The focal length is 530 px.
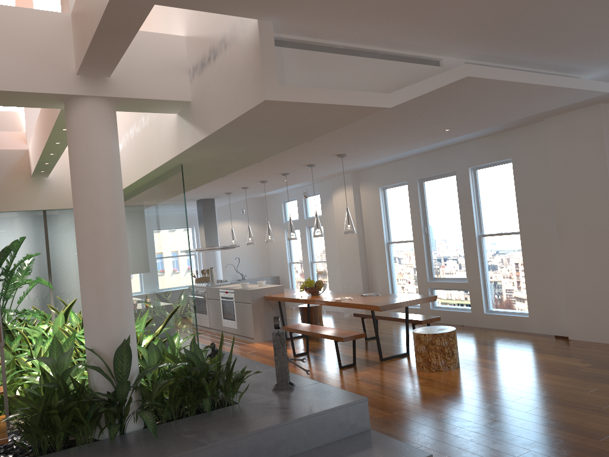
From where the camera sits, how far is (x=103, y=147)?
3.49 meters

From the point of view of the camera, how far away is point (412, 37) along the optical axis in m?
3.33

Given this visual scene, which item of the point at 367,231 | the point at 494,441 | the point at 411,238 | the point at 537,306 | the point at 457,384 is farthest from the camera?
the point at 367,231

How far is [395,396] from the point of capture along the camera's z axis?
483cm

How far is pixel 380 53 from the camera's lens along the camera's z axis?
3512mm

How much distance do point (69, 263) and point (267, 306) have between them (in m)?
2.96

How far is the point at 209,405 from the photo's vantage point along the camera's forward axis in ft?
11.8

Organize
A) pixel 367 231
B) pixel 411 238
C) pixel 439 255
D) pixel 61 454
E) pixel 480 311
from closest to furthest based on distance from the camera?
pixel 61 454
pixel 480 311
pixel 439 255
pixel 411 238
pixel 367 231

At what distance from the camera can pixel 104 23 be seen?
8.92 ft

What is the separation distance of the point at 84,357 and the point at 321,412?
207 centimetres

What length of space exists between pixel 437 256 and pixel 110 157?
608 centimetres

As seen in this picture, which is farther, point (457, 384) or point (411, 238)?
point (411, 238)

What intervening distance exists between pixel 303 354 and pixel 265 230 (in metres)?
6.55

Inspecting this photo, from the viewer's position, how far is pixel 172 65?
12.3 feet

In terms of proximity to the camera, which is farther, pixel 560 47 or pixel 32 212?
pixel 32 212

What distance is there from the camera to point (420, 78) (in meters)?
3.63

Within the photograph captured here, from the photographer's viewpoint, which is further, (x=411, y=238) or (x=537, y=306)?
(x=411, y=238)

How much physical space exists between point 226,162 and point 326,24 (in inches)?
77.9

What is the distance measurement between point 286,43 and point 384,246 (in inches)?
261

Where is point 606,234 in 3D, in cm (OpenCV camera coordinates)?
(340, 6, 593)

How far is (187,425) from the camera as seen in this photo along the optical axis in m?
3.43

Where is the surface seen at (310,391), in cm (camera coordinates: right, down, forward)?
(4, 122, 395)

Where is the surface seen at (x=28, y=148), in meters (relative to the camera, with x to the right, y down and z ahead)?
(-3.66, -1.06, 7.00)
